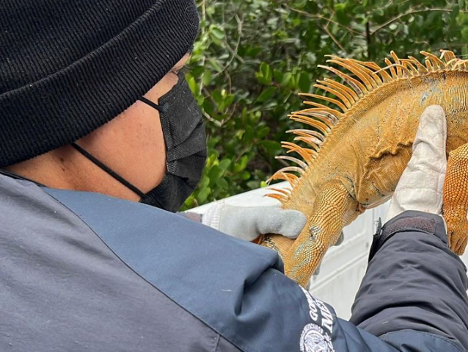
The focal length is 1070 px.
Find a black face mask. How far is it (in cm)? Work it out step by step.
Location: (177, 149)
Opposite edges: (156, 206), (186, 81)
Apparent size = sqrt((186 - 156)^2 + (206 - 81)^2) = 129 px
True size: about 12.1 cm
Distance from the camera = focal length * true size / apparent size = 1070 * 12.1 / 129 = 100.4 cm
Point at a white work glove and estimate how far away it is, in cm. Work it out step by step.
Location: (424, 167)
Opposite edges: (412, 210), (439, 106)
Apparent size = sqrt((439 - 412)^2 + (210 - 106)^2) = 107 px
True size: about 12.9 cm
Distance from the camera = focal length * true size / apparent size = 1070 * 12.9 / 107 = 129.0 cm
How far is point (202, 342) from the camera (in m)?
0.788
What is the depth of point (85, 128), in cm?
88.8
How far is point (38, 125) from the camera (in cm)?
87.3
